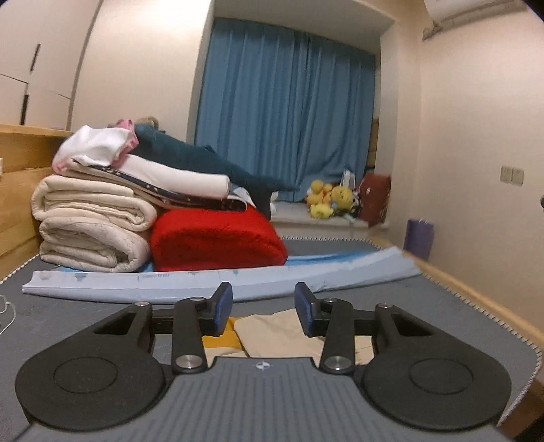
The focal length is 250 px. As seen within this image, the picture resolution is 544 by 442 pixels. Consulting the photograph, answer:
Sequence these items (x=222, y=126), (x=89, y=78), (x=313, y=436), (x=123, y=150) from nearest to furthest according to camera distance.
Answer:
(x=313, y=436), (x=123, y=150), (x=89, y=78), (x=222, y=126)

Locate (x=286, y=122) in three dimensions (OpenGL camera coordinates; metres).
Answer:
(0.183, 0.957, -2.200)

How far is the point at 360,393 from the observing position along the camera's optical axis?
0.154 feet

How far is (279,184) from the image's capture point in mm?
1203

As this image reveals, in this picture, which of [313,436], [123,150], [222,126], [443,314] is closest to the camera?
[313,436]

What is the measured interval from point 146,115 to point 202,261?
0.990m

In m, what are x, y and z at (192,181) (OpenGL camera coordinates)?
(-0.322, 0.192, -1.056)

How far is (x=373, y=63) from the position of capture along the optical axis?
2.213 m

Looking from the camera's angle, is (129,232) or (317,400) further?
(129,232)

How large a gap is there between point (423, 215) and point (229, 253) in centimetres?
152.6

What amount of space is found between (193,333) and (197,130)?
2224 mm

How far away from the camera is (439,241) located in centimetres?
152.8

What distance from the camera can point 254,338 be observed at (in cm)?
64.6

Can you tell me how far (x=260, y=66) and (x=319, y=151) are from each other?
1.011m

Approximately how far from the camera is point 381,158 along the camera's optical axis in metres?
1.890

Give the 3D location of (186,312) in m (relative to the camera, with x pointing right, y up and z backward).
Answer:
(-0.030, -0.032, -0.088)

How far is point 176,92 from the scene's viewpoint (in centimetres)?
132.1

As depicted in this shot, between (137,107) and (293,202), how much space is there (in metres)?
1.571

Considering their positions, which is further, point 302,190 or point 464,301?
point 302,190

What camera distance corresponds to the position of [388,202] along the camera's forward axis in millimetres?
1787

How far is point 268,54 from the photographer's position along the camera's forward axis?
2001 mm

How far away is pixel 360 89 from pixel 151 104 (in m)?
2.074

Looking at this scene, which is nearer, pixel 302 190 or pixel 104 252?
pixel 104 252
